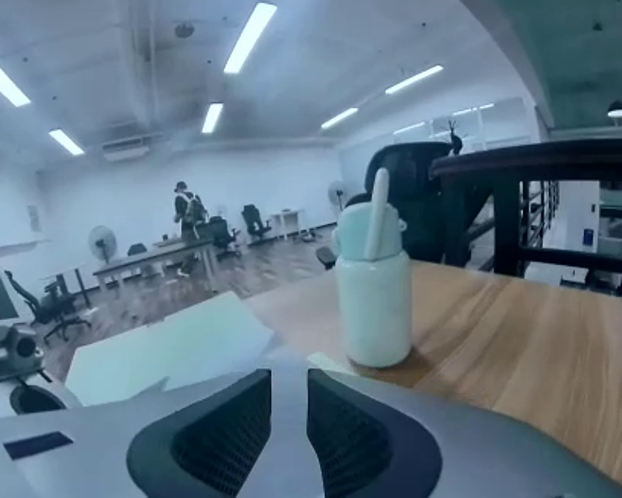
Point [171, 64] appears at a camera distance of 2.400 meters.
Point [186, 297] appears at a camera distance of 2.841 meters.
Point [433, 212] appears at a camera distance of 0.733 meters.
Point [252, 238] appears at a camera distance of 5.168 meters.
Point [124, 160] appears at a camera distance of 3.735 meters.
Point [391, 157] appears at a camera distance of 0.695 meters.
